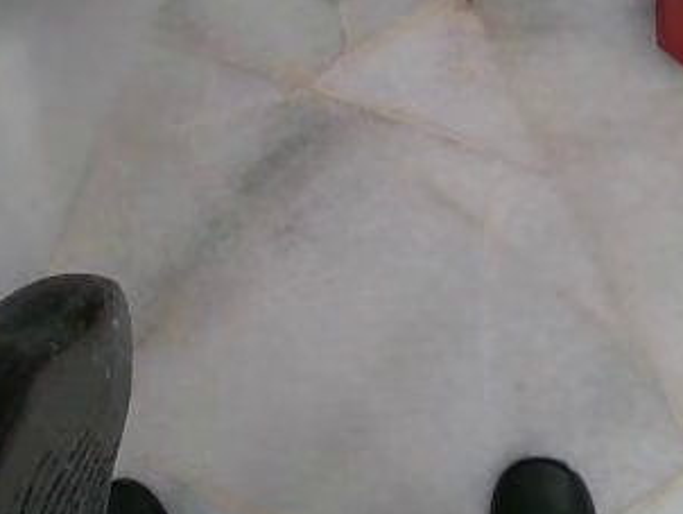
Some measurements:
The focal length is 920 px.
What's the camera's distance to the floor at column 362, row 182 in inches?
26.7 inches

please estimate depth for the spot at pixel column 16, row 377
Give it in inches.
2.8 inches

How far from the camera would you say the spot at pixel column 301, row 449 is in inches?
25.6 inches

